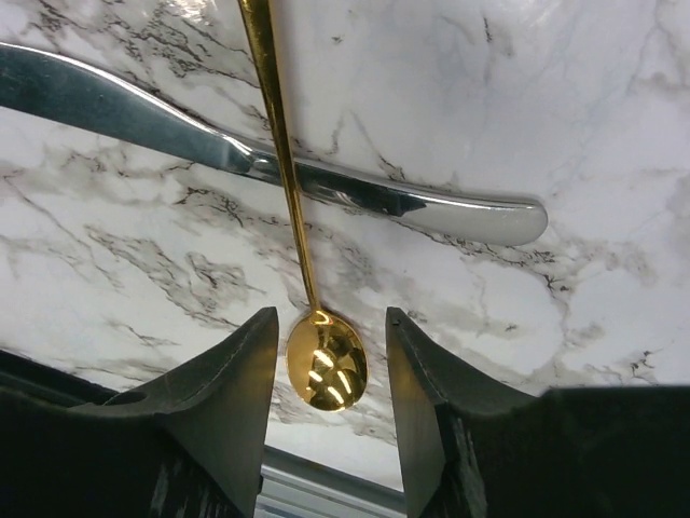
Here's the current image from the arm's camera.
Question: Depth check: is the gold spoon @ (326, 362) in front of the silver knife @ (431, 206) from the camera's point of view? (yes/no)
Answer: No.

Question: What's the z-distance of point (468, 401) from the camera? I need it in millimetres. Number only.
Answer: 68

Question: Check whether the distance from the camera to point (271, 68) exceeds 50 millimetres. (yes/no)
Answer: Yes.

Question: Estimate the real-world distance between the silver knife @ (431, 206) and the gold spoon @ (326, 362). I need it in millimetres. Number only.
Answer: 86

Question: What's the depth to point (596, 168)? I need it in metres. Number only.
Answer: 0.143

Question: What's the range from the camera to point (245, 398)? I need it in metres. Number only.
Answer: 0.102

